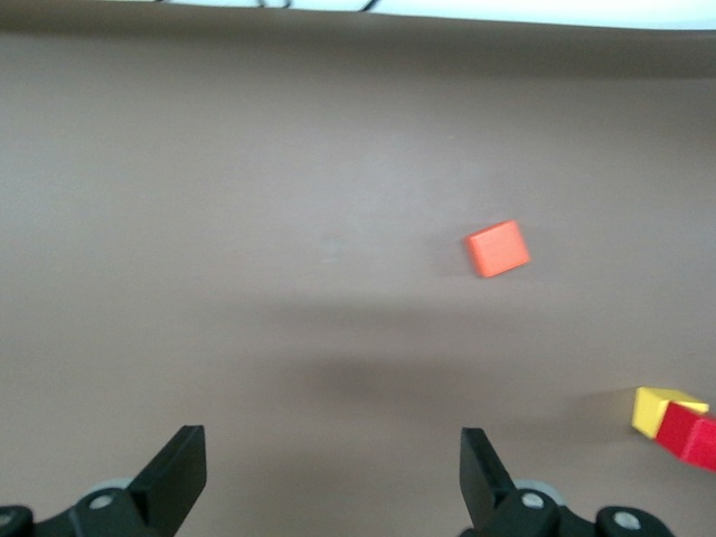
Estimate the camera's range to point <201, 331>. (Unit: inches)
21.6
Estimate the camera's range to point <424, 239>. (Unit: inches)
20.8
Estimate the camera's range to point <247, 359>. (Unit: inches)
21.6
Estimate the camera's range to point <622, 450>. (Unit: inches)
21.0
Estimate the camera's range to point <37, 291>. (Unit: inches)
21.9
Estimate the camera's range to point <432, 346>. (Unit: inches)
21.1
